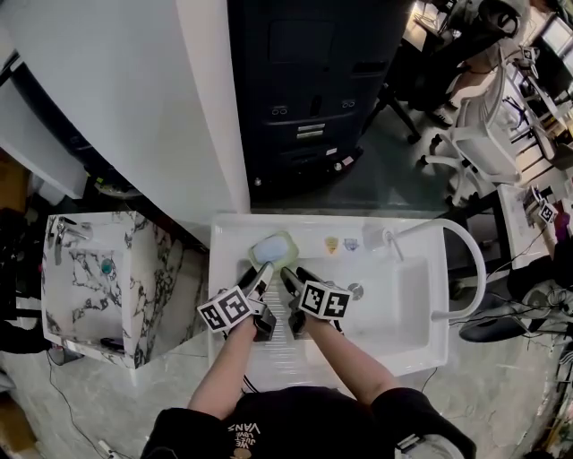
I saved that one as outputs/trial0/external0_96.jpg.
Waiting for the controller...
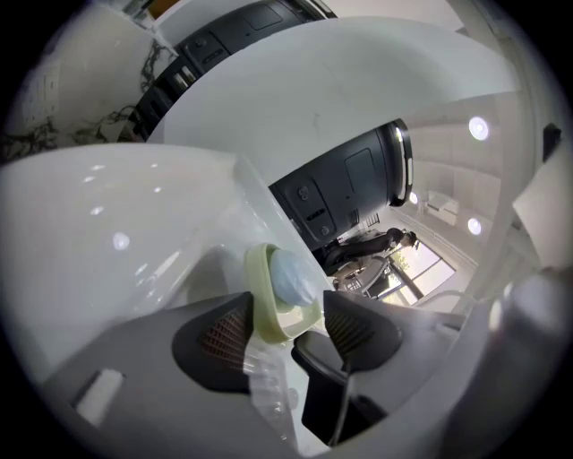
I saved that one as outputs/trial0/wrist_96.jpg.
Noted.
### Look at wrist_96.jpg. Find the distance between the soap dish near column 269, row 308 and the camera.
Somewhere near 8.2 cm.

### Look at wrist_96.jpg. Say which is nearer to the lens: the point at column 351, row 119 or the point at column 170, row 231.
That would be the point at column 170, row 231.

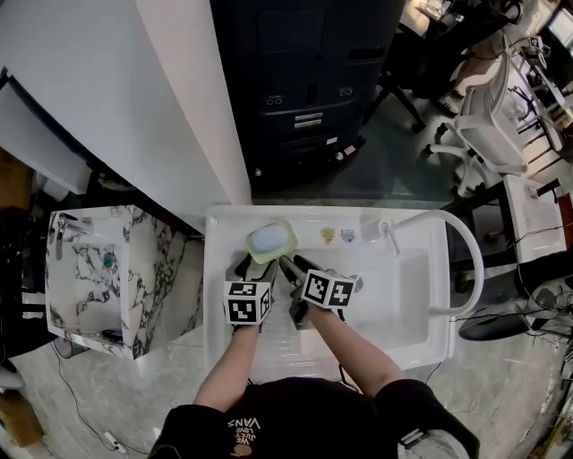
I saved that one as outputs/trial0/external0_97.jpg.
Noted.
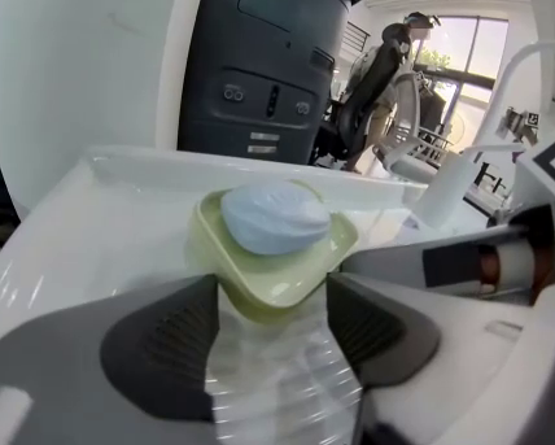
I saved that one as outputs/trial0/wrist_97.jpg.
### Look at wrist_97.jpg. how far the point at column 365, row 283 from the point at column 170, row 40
22.8 cm

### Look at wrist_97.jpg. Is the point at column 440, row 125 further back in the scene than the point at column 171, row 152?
Yes

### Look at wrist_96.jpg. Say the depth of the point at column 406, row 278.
Around 368.9 cm.

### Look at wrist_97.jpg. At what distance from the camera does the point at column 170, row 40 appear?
Somewhere near 11.3 cm.

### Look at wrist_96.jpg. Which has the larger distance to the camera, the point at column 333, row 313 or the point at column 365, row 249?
The point at column 365, row 249 sits farther back.

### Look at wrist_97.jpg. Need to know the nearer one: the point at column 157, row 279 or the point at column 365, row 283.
The point at column 365, row 283 sits closer.

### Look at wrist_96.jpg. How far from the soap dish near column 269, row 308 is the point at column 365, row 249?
The distance is about 122.6 cm.

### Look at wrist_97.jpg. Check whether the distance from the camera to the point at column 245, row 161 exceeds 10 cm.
Yes

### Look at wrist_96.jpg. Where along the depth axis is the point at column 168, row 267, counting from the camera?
Roughly 5.7 cm from the viewpoint.

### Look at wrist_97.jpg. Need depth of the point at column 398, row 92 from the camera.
Maybe 89.9 cm.

